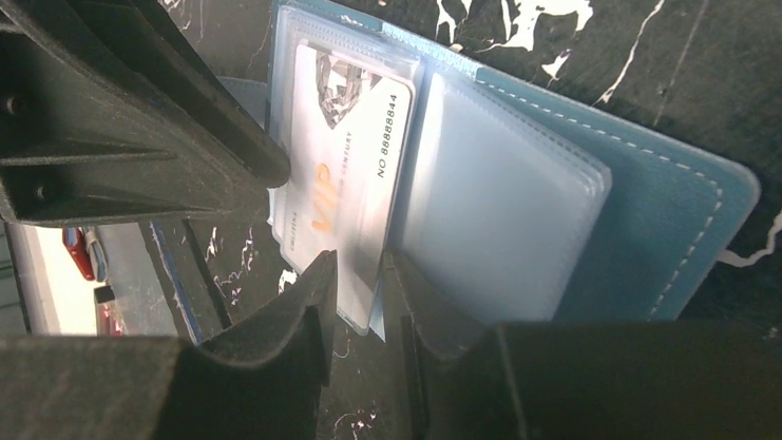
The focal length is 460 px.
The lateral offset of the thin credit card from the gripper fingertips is 0.2cm to the left.
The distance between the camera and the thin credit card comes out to 14.0cm.
